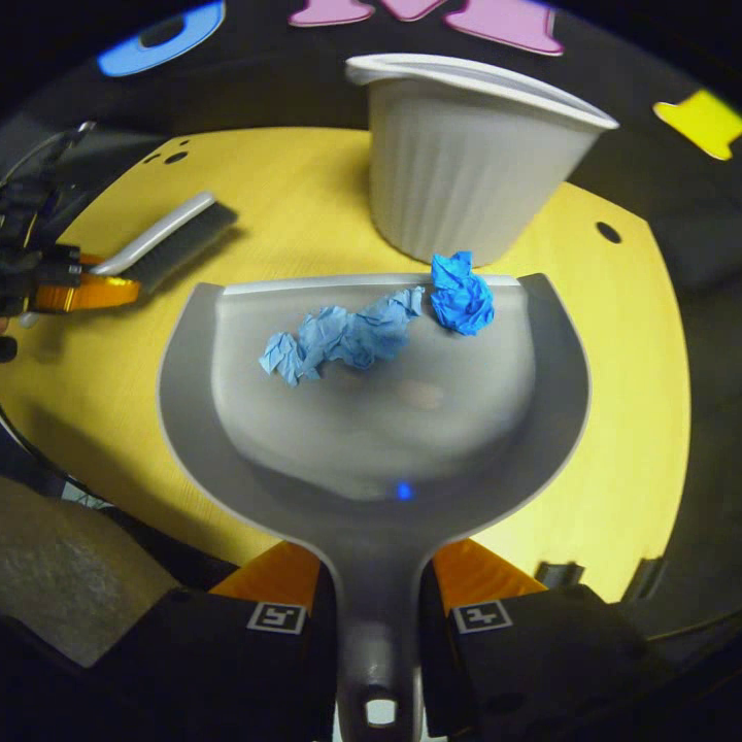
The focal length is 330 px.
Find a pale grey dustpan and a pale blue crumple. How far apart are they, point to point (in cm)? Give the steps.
Pale grey dustpan: at (371, 462), depth ~ 15.6 cm
Pale blue crumple: at (343, 336), depth ~ 17.4 cm
Difference across the image ~ 7.3 cm
Depth difference = 17.4 - 15.6 = 1.8 cm
Distance = sqrt(difference across the image**2 + depth difference**2) = sqrt(7.3**2 + 1.8**2) = 7.5 cm
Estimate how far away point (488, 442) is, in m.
0.15
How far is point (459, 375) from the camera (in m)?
0.17
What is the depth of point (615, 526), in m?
0.22
